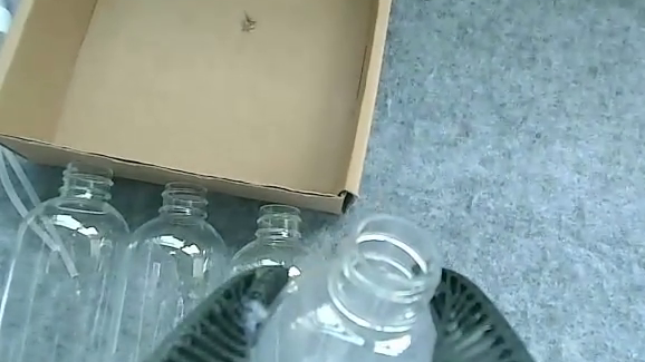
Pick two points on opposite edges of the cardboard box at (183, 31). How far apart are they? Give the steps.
Real span ≈ 15.4 cm
Endpoints: (20, 4), (379, 64)
Apparent span = √((379 − 20)² + (64 − 4)²) = 364 px
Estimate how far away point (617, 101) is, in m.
0.273
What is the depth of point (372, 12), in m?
0.266
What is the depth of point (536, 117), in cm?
26.6
